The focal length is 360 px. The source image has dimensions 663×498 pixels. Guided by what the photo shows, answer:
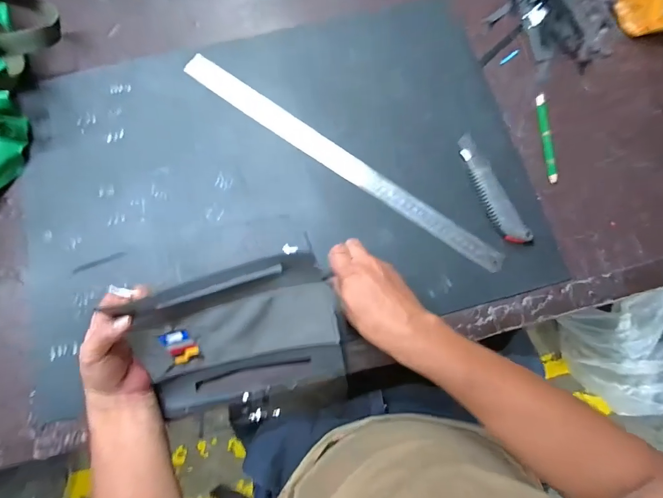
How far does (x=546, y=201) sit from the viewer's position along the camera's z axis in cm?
49.3

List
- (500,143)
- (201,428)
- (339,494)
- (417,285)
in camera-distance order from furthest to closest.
1. (201,428)
2. (500,143)
3. (417,285)
4. (339,494)

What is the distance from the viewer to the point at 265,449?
0.48 meters

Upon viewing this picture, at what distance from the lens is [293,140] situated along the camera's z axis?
1.654 feet

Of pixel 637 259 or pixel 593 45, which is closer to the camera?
pixel 637 259

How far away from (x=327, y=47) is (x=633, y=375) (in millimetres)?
1174

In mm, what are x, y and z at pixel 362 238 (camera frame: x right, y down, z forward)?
(41, -13, 480)

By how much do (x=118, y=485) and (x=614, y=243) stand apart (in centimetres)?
65.0

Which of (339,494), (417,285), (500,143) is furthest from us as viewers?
(500,143)

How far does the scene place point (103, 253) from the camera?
47.6 centimetres

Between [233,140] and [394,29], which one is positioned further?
[394,29]

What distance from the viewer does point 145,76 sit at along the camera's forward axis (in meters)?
0.53

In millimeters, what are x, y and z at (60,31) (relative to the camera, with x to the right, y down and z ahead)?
(-393, -316, 525)

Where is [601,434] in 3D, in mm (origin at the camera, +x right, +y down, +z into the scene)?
(235, 161, 315)

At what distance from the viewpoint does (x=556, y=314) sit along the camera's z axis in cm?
46.2

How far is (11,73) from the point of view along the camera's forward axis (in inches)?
19.34

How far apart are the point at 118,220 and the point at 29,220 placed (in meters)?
0.12

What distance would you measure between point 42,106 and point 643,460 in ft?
2.66

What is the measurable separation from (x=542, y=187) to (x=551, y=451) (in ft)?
1.10

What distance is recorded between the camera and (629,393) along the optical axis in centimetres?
104.4

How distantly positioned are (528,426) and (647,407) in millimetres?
1058

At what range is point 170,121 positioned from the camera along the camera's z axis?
1.669ft

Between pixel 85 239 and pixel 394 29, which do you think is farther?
pixel 394 29
